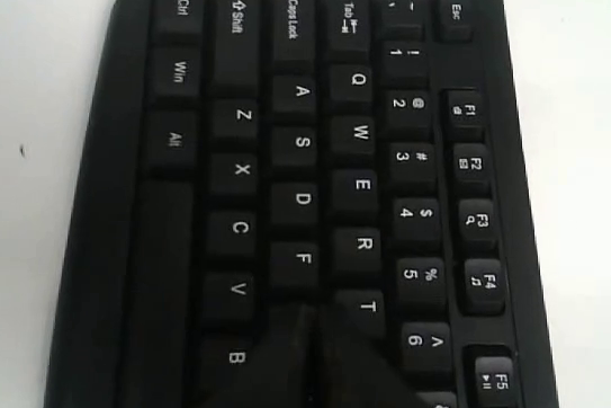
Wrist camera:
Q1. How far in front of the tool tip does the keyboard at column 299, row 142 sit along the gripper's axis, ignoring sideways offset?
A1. 0.073m

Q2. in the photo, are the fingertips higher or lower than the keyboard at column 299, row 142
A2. Lower

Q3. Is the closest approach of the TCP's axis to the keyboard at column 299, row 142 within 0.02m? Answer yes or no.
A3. No

